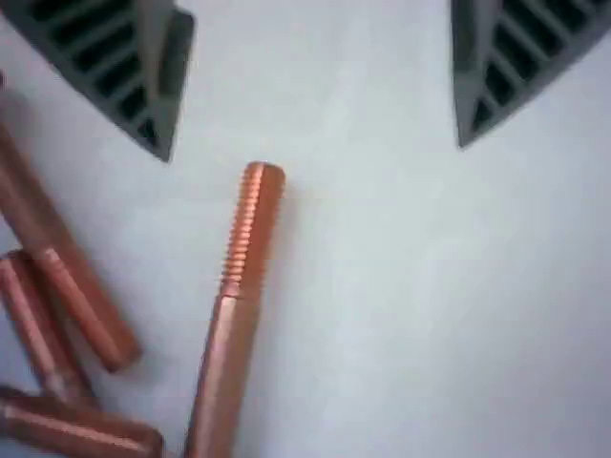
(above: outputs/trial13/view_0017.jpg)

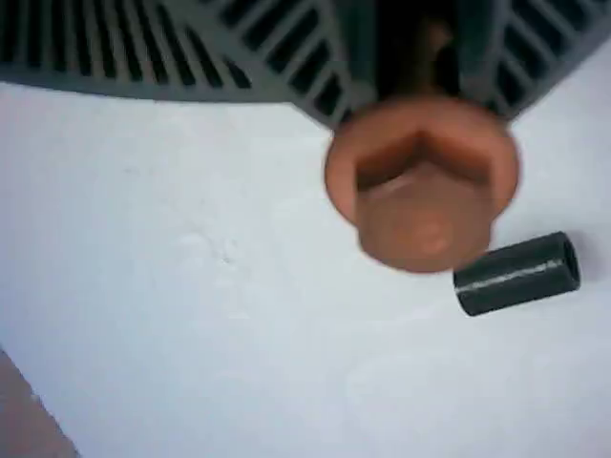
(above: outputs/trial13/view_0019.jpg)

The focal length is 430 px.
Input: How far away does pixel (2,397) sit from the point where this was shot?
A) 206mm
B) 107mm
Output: A
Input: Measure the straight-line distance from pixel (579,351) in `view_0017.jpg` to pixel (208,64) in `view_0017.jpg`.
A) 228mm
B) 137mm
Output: A
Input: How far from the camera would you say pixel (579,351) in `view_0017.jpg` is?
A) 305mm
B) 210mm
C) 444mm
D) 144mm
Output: B
